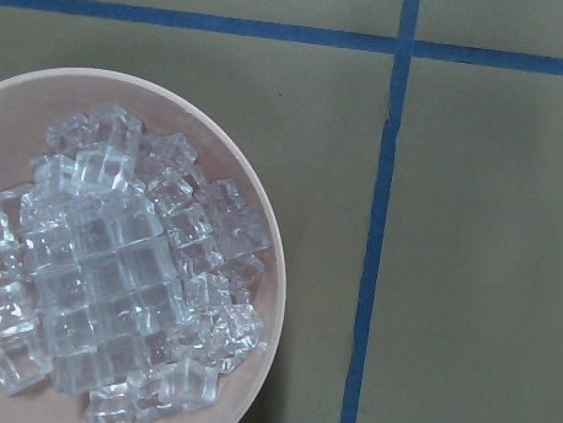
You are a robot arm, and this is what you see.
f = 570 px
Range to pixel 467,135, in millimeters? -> About 345 millimeters.
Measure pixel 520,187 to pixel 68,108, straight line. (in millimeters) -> Approximately 262 millimeters.
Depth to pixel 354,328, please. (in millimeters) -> Roughly 350 millimeters from the viewpoint.
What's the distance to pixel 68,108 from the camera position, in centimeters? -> 30.8 centimeters.
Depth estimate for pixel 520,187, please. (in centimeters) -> Approximately 34.0 centimeters.
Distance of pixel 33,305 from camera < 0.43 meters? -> yes
